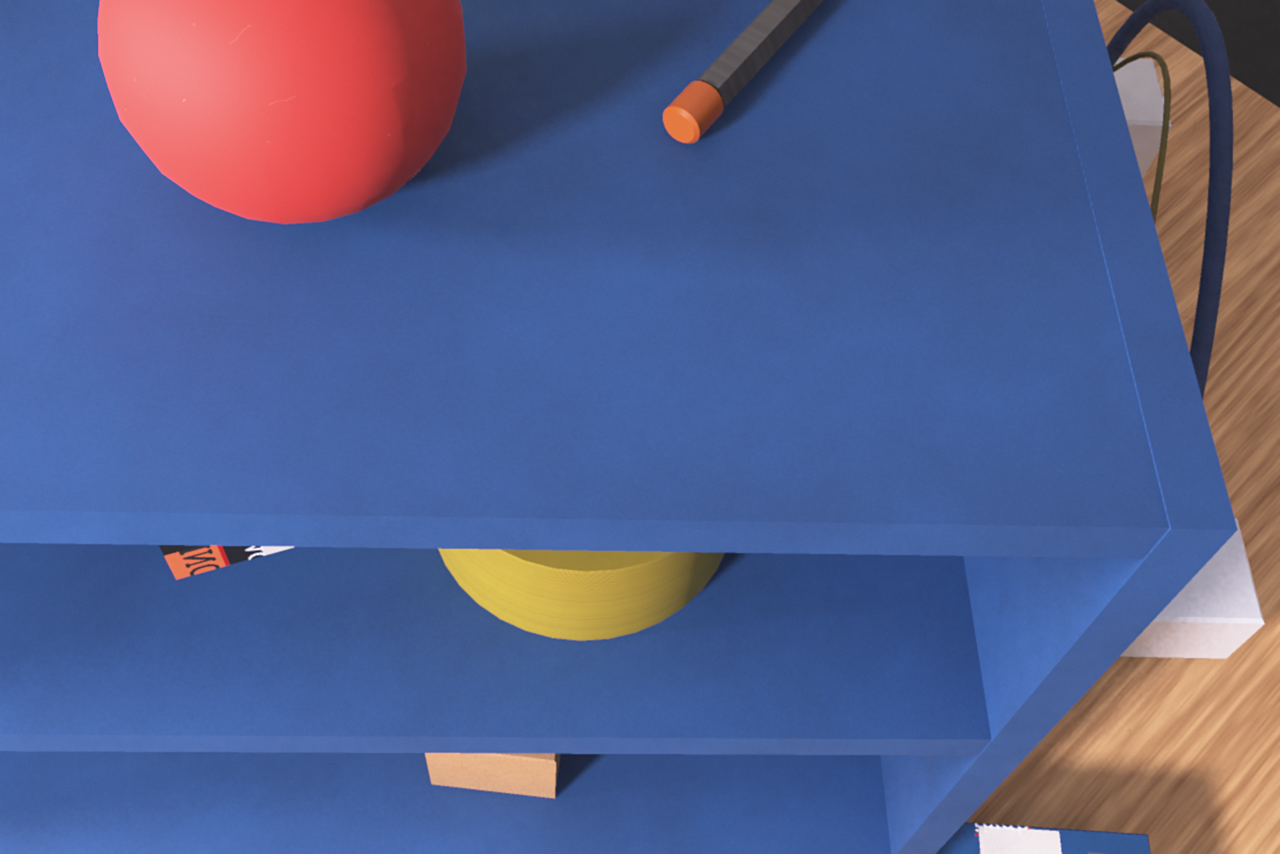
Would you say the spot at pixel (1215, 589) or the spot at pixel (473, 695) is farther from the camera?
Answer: The spot at pixel (1215, 589).
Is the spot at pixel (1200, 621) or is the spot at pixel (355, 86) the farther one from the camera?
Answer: The spot at pixel (1200, 621).
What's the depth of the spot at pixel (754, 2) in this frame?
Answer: 37.2 centimetres.
